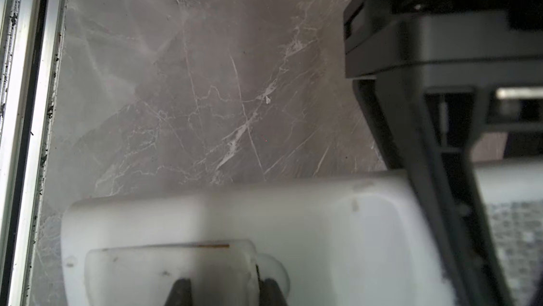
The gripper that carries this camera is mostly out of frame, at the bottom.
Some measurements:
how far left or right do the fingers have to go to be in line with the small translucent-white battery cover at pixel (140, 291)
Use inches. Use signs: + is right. -1.1
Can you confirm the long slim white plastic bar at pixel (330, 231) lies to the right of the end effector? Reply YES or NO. YES.
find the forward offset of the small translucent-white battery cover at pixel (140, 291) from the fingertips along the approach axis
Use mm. 8
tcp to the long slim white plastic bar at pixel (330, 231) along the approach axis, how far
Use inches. 0.3
